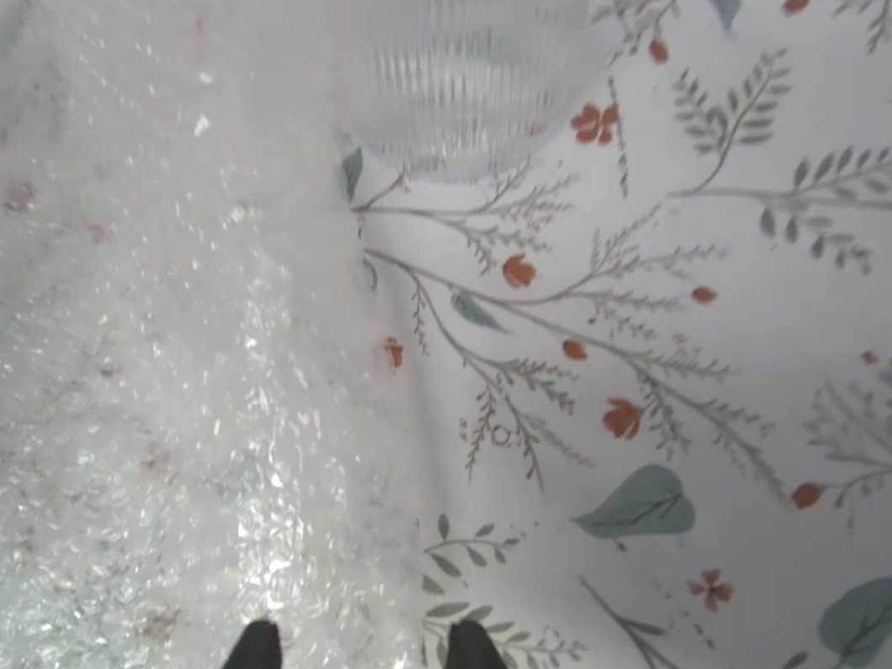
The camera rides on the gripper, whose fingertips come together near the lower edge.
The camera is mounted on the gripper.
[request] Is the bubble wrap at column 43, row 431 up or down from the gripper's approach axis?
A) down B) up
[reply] A) down
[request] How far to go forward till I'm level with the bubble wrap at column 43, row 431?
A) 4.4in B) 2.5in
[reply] A) 4.4in
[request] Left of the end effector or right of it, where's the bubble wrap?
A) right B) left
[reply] B) left
